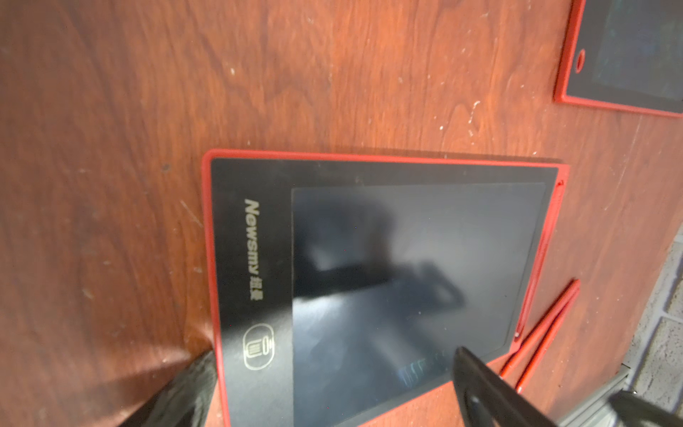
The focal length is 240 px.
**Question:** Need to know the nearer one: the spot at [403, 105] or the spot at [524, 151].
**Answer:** the spot at [403, 105]

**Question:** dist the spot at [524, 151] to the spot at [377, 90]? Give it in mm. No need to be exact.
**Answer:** 106 mm

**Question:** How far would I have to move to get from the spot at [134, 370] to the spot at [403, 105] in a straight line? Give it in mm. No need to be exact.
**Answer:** 138 mm

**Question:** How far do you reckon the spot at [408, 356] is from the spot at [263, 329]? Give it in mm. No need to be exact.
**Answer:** 89 mm

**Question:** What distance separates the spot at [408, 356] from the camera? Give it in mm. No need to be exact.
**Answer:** 138 mm

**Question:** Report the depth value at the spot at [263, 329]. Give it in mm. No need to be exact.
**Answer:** 95 mm

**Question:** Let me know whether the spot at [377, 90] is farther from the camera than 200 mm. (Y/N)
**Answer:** N

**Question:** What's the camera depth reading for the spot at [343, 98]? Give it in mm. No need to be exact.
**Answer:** 89 mm

